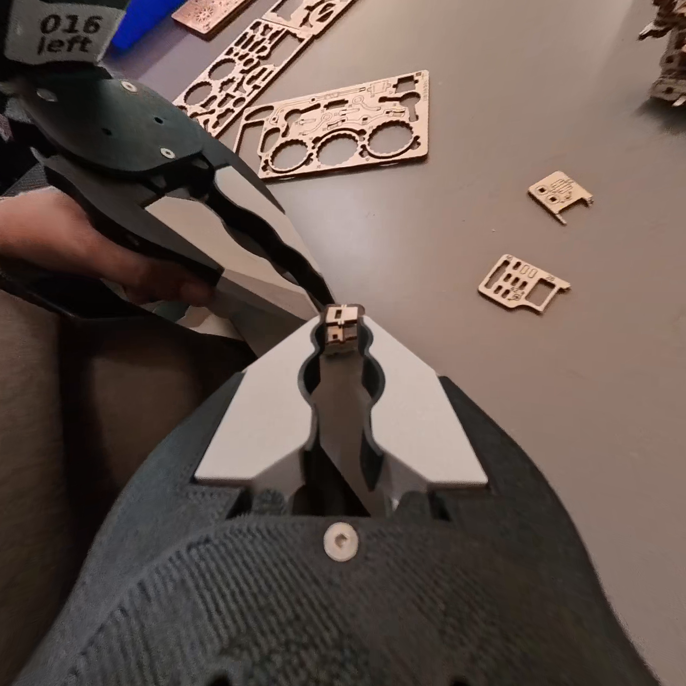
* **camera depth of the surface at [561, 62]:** 8 in.
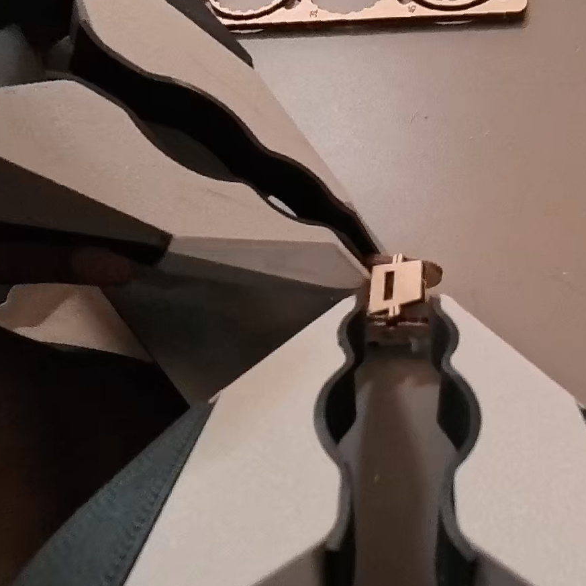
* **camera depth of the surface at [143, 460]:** 3 in.
